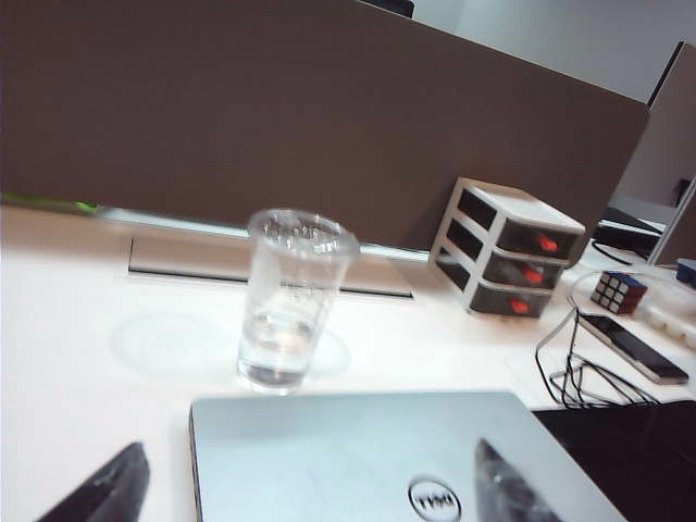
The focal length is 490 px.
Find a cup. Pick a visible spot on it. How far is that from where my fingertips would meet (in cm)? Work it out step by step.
Where the fingertips would meet: at (308, 460), depth ≈ 9.5 cm
Cup: at (291, 299), depth ≈ 39.7 cm
Forward = object depth − fingertip depth = 39.7 − 9.5 = 30.2 cm
Right of the fingertips ≈ -4.3 cm
Down from the fingertips ≈ -0.8 cm
Total distance = √(forward² + right² + down²) = √(30.2² + (-4.3)² + (-0.8)²) = 30.5 cm
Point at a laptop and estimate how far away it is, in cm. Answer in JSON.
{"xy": [381, 458], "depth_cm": 37.7}
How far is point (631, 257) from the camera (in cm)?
133.2
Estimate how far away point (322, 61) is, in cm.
63.1
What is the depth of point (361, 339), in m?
0.563
